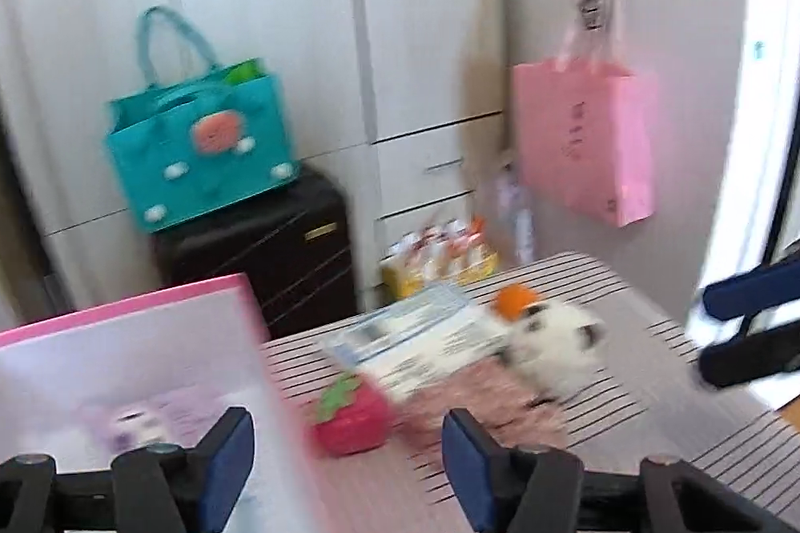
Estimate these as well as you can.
Input: Looking at a transparency of this image from the side where it reads correctly, is the pink bag at (580, 108) to the right or left?
Output: right
Input: Does hugging the left side of the frame give more or less clearance from the pink bag at (580, 108) than hugging the right side?
Output: more
